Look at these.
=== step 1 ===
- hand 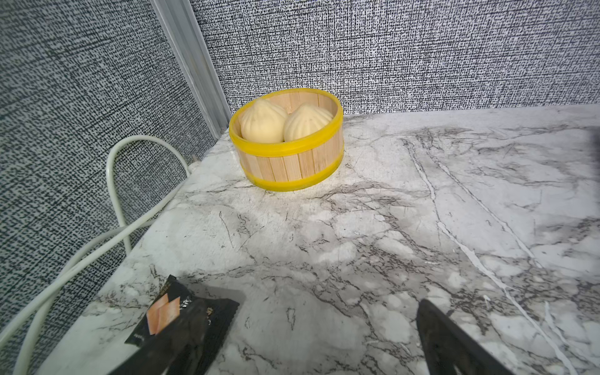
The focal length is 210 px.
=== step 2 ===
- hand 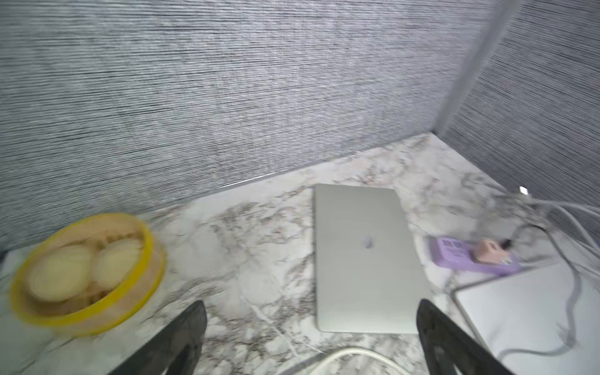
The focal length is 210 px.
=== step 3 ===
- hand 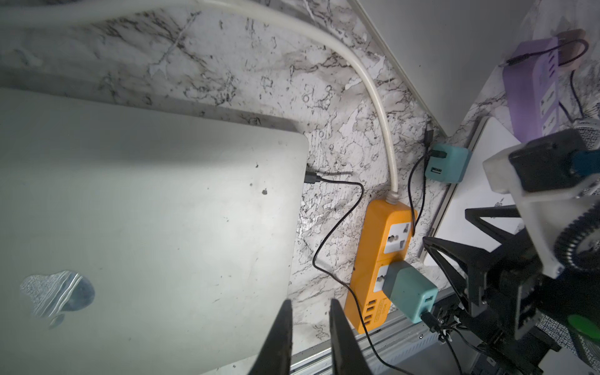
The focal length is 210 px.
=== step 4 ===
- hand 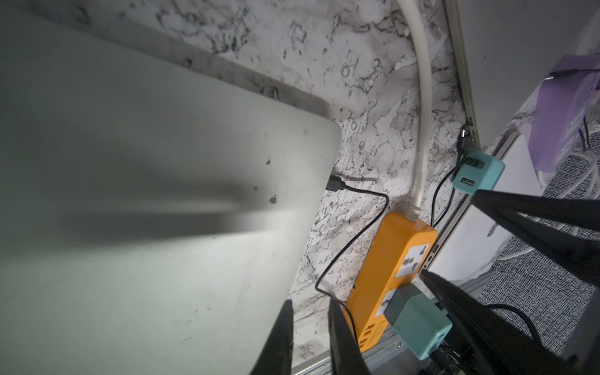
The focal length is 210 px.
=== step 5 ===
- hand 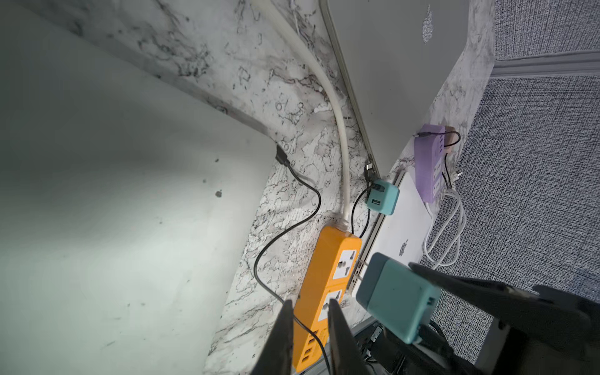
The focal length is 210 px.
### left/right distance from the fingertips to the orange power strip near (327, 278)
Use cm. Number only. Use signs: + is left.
-2.3

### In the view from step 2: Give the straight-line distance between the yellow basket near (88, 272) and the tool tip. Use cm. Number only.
37.5

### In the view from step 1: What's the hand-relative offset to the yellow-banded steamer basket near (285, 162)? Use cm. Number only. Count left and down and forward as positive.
+2.5, -0.3, +17.4

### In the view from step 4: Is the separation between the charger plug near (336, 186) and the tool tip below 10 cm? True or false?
True

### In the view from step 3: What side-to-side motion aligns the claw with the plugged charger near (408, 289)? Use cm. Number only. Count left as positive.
-10.6

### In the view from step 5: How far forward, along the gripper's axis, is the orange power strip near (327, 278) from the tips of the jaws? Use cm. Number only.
9.8

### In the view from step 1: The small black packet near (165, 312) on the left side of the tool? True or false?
True

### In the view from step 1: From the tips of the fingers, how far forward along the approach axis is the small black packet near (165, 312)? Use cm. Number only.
4.8

